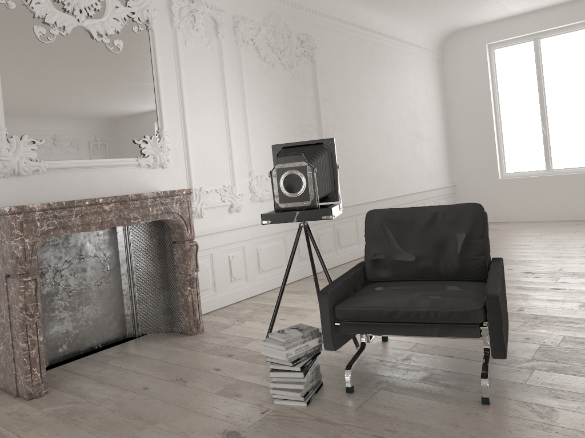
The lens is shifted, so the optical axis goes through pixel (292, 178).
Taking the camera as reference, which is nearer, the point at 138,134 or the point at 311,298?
the point at 138,134

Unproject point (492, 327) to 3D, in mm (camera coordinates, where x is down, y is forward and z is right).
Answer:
(738, 2507, 991)

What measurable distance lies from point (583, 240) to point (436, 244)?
4656mm

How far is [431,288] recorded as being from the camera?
2974 millimetres

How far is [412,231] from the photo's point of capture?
343 centimetres

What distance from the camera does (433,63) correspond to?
9941 millimetres

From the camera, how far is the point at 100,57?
14.1 feet

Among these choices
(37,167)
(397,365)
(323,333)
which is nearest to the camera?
(323,333)

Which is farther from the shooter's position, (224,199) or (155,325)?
(224,199)

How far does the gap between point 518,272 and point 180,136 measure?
3.79 meters

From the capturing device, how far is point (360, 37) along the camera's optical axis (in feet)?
25.4

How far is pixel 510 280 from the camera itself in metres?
5.06

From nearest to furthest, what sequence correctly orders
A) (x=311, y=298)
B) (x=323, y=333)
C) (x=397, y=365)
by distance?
(x=323, y=333) → (x=397, y=365) → (x=311, y=298)

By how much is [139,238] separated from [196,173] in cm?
90

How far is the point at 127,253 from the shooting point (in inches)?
173

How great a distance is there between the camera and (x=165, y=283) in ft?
14.5

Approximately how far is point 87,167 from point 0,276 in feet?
3.59

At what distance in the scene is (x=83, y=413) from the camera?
9.65 ft

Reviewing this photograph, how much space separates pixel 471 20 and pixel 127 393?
870cm

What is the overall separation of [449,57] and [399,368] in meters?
8.31

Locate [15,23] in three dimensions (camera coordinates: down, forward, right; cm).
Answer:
(-115, 376, -206)

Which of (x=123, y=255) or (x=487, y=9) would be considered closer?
(x=123, y=255)

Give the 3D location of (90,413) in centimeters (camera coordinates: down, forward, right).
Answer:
(136, 293, -117)
